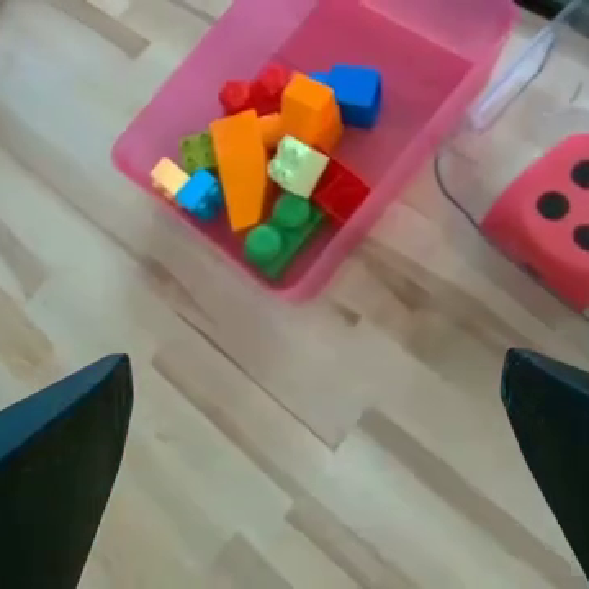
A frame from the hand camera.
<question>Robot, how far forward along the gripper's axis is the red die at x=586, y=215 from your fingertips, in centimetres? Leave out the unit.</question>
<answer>19.3</answer>
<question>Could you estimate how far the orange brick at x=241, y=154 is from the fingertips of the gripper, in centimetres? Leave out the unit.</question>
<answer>32.7</answer>
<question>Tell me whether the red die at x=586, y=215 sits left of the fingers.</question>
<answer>No.</answer>
